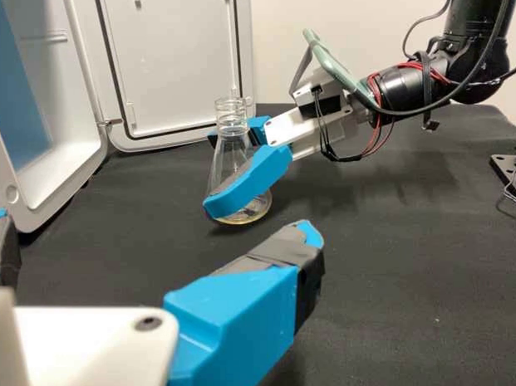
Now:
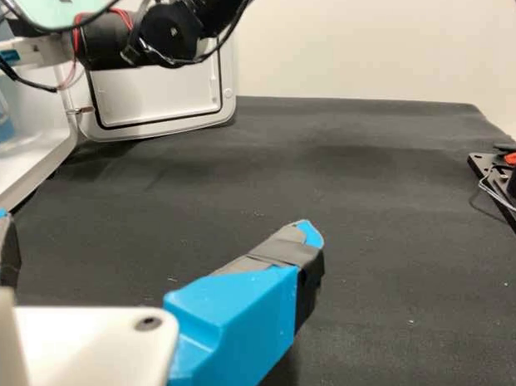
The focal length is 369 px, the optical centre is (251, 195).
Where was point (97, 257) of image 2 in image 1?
[132, 260]
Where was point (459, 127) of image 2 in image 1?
[480, 129]
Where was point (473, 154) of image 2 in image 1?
[495, 156]
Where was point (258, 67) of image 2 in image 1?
[276, 75]
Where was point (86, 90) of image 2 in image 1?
[115, 103]
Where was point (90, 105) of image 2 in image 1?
[119, 117]
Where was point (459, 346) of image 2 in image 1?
[484, 343]
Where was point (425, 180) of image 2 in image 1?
[446, 182]
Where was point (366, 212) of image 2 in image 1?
[389, 214]
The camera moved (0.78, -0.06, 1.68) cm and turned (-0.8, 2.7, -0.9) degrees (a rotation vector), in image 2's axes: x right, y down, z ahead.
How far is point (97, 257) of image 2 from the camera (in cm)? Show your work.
In image 1: (132, 260)
Lens distortion: small
Corrected for the turn = (132, 260) rotated by (0.8, -2.7, 0.9) degrees = (112, 254)
Disparity in x = 112 - 97 = 15 px
Pixels from centre = 112 - 251 = -139 px
Depth = (focal length * move right - pixels from centre * move ahead) / disparity = (369 * 0.78 - (-139) * 1.68) / 15 = (287.82 - (-233.52)) / 15 = 521.34 / 15 = 34.8 cm
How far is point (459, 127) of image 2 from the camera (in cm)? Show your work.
In image 1: (480, 129)
Lens distortion: small
Corrected for the turn = (480, 129) rotated by (0.8, -2.7, 0.9) degrees = (458, 129)
Disparity in y = 129 - 127 = 2 px, too small to triangulate
Estimated depth ~ 66.4 cm
